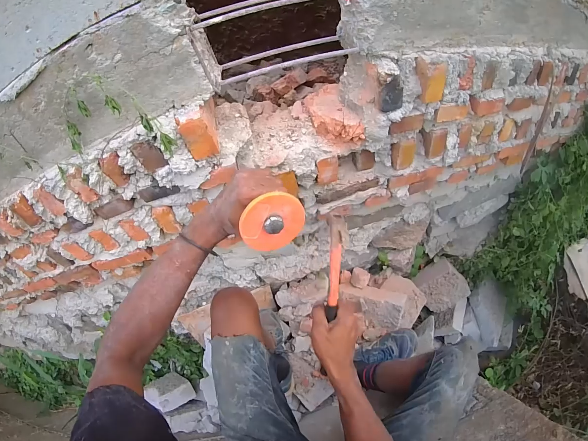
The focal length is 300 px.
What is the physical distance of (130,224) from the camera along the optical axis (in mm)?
558

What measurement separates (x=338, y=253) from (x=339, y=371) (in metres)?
0.177

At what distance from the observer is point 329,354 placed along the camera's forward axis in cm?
41.5

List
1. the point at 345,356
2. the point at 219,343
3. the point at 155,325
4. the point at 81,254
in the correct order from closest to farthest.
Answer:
the point at 155,325
the point at 345,356
the point at 219,343
the point at 81,254

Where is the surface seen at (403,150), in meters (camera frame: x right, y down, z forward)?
(0.225, -0.143, 0.579)

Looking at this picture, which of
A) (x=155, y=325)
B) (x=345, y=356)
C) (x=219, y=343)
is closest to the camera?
(x=155, y=325)

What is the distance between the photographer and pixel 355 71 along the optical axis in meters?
0.489

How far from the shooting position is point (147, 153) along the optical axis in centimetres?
43.6

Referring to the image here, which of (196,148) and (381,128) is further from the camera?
(381,128)

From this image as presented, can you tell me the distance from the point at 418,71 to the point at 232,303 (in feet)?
1.720

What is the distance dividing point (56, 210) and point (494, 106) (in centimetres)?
93.9

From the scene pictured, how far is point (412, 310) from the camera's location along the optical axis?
105.7cm

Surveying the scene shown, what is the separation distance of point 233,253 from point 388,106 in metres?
0.533

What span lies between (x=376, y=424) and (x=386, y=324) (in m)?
0.567

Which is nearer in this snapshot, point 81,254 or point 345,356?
point 345,356

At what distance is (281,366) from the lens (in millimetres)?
799

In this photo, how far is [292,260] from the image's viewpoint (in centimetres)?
88.6

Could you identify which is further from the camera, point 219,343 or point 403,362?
point 403,362

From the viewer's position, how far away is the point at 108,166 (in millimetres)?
433

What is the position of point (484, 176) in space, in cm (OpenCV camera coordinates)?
(60.2, -14.0, 81.2)

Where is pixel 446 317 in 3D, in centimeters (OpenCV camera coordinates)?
(71.4, 44.6, 123.2)

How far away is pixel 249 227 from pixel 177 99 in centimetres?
23.9

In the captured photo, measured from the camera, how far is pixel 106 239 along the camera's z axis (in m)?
0.576
